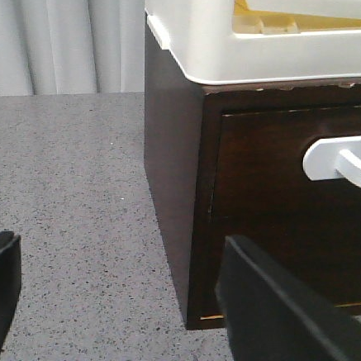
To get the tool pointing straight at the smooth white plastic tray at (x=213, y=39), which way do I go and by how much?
right: 5.3 centimetres and up: 4.8 centimetres

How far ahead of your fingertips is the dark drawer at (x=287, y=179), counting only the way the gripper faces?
roughly 14.3 centimetres

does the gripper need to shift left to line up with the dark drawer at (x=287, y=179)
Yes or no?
no

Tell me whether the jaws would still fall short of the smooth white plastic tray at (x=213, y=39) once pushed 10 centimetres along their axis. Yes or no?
yes

